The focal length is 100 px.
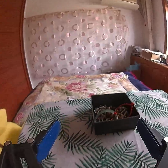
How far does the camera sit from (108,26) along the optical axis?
5.862 feet

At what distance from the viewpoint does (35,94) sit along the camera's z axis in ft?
3.293

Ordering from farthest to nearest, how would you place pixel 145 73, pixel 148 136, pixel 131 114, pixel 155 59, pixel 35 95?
pixel 145 73 > pixel 155 59 > pixel 35 95 > pixel 131 114 > pixel 148 136

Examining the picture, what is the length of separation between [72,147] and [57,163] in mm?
61

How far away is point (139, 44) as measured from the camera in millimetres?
1964

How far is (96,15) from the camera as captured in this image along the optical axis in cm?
167.9

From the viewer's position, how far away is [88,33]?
185.2 cm

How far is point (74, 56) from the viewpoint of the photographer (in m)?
2.034

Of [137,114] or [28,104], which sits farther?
[28,104]

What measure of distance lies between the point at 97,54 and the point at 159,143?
2141mm

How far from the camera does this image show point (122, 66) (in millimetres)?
2158

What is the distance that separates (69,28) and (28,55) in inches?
43.63

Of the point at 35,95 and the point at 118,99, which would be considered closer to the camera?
the point at 118,99

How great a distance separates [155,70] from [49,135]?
1792 mm

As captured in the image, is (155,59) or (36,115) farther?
(155,59)

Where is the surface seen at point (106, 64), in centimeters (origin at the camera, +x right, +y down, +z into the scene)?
(50.0, -46.3, 213.6)

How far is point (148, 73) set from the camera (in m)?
1.512

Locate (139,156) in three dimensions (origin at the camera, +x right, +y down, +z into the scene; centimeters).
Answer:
(12.7, 17.5, 15.2)

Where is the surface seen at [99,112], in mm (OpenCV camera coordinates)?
(51, 98, 317)

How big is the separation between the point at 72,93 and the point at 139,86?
81.7cm

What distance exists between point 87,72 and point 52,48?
0.977 m

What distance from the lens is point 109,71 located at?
2.197 m

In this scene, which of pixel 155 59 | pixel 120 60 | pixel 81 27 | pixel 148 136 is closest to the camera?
pixel 148 136
